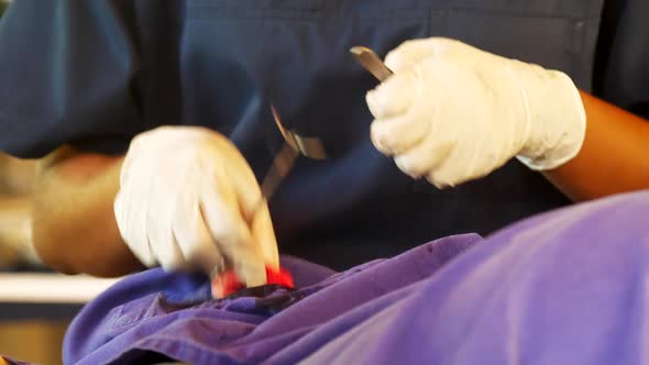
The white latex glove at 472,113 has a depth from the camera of 726 millimeters.
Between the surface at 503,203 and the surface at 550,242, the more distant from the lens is the surface at 503,203.
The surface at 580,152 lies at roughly 790 millimeters from the camera.
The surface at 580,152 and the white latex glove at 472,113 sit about 112 millimeters from each other.
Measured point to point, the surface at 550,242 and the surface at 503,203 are 420 millimeters apart.
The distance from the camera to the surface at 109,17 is 855 millimeters.
